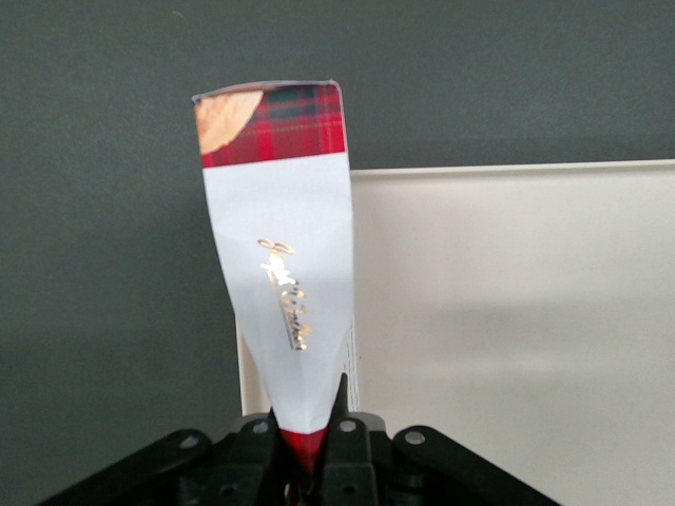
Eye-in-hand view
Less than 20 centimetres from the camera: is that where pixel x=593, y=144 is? No.
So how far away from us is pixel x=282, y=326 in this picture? 9.9 centimetres.
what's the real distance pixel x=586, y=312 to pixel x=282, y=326 24.1 centimetres.
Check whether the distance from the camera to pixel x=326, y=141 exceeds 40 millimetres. Yes.
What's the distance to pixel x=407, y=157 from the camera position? 25.5 centimetres.
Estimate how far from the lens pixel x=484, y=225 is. 25.8 centimetres.
